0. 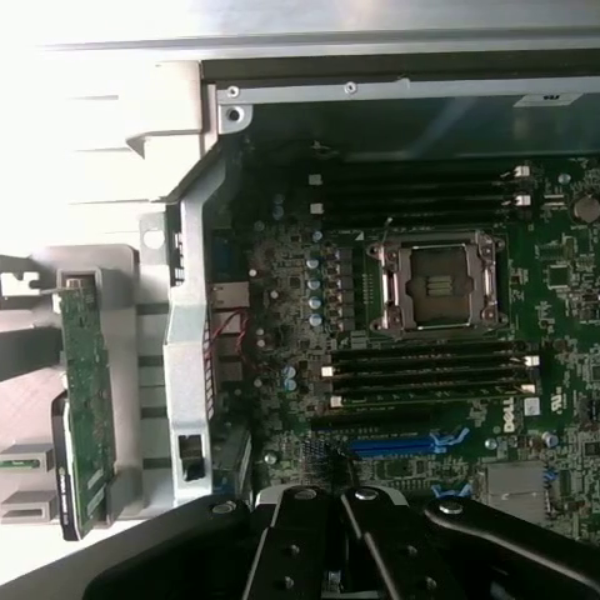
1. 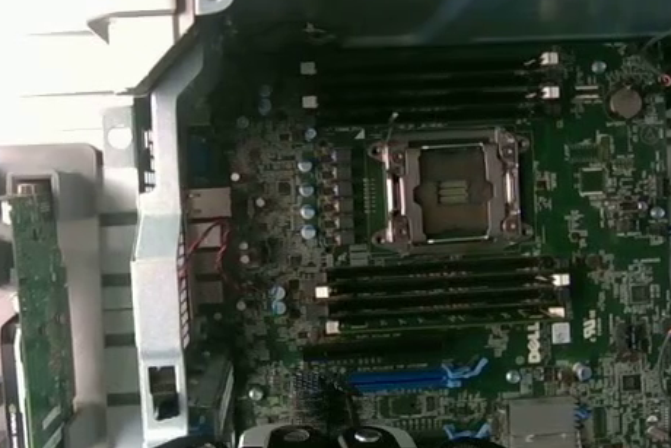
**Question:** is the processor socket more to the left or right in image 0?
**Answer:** right

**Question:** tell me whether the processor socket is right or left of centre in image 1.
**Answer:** right

